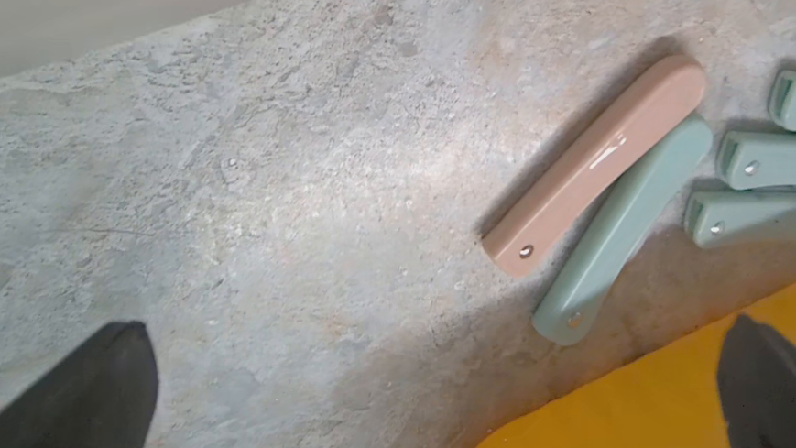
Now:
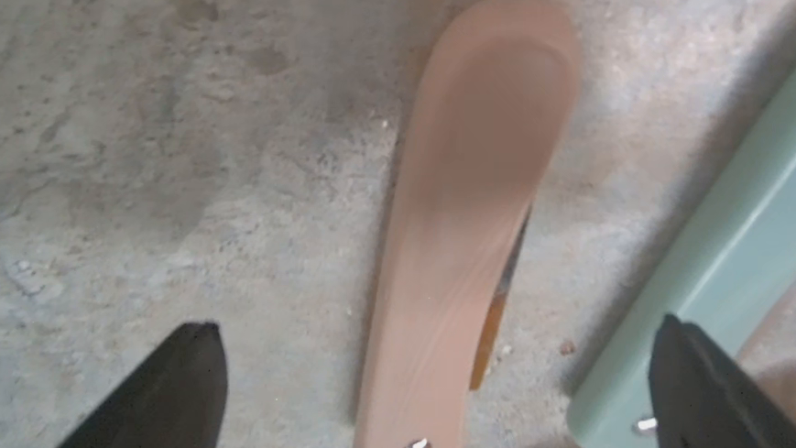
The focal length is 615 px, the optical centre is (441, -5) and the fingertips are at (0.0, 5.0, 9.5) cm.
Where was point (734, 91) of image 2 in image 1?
[600, 90]
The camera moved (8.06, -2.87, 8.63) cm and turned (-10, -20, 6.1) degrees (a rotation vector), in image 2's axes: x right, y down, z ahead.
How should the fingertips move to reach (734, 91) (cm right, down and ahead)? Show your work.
Same point in image 1: (600, 90)
Lens distortion: small
Corrected for the turn = (600, 90) rotated by (10, 20, -6.1) degrees = (866, -45)
Parallax in y = -45 - 91 = -136 px
Pixels from centre = -45 - (-5) = -40 px
Depth = (focal length × move down - pixels from centre × move ahead) / parallax = (615 × (-2.87) - (-40) × 8.63) / (-136) = (-1765.05 - (-345.2)) / (-136) = -1419.85 / (-136) = 10.4 cm
Right of the camera = (x - centre x) × depth / focal length = (734 - 441) × 10.4 / 615 = 5.0 cm
Down from the camera = (y - centre y) × depth / focal length = (91 - (-5)) × 10.4 / 615 = 1.6 cm
Offset = (right, down, depth) - fingertips = (5.0, 1.6, 10.4) - (0.0, 5.0, 9.5) = (5.0, -3.4, 0.9) cm
Between the fingers? no
